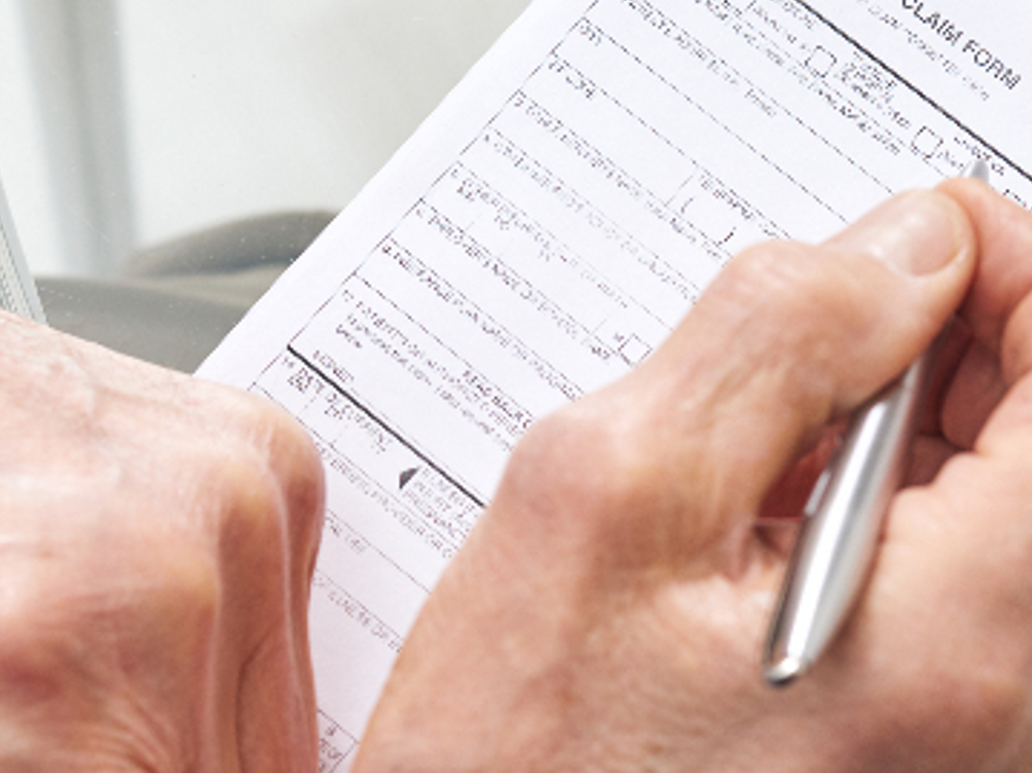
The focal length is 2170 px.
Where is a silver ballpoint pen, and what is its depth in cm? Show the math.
Location: (846, 521)
Edges: (777, 682), (984, 165)
Size in pixels = √((984 - 777)² + (682 - 165)²) = 557 px
Physical size ≈ 8.6 cm
Depth = focal length · physical size / size in pixels = 2170 · 8.6 / 557 = 33.5 cm
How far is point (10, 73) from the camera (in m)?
0.464
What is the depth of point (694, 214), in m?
0.427
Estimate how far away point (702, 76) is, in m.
0.431
